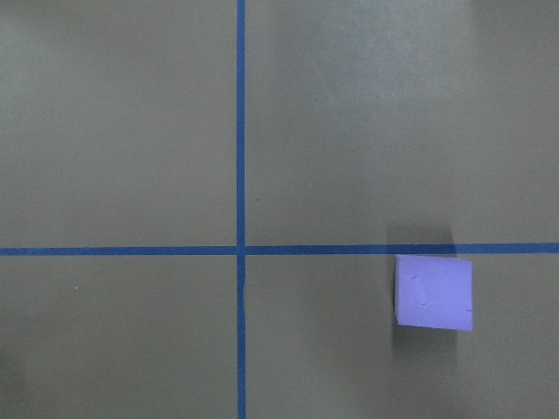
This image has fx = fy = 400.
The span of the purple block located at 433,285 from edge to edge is 2.5 in.
